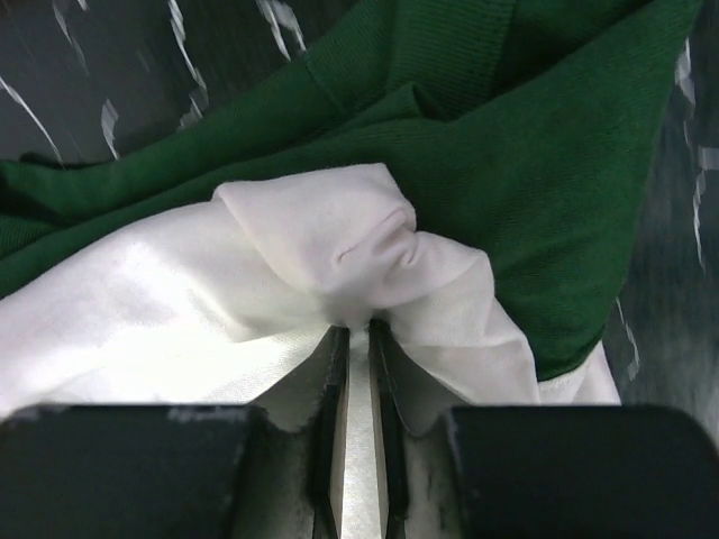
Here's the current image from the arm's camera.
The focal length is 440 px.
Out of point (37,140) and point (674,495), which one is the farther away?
point (37,140)
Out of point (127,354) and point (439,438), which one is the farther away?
point (127,354)
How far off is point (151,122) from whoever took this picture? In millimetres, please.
approx. 144 mm
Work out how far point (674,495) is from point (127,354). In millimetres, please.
approx. 157 mm
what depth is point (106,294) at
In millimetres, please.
approx. 141 mm
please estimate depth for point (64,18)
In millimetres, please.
approx. 136 mm
